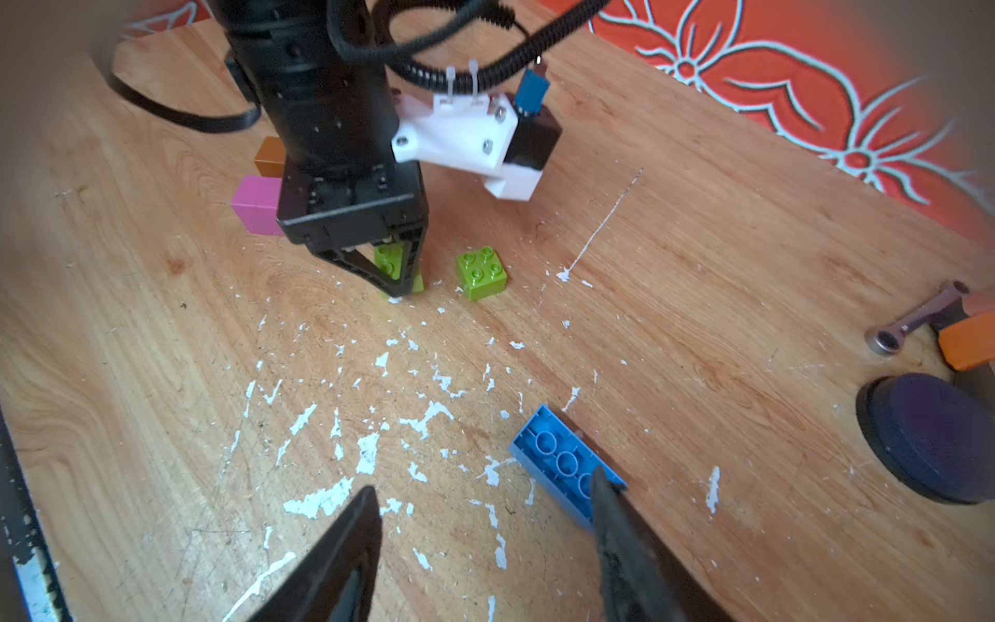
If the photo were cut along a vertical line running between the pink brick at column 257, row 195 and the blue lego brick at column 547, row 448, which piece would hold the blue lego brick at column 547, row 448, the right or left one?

right

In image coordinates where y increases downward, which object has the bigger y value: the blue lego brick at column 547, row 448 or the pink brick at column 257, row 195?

the blue lego brick

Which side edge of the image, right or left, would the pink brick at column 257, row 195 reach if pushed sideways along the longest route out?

right

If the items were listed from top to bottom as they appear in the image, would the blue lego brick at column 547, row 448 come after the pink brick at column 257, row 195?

yes

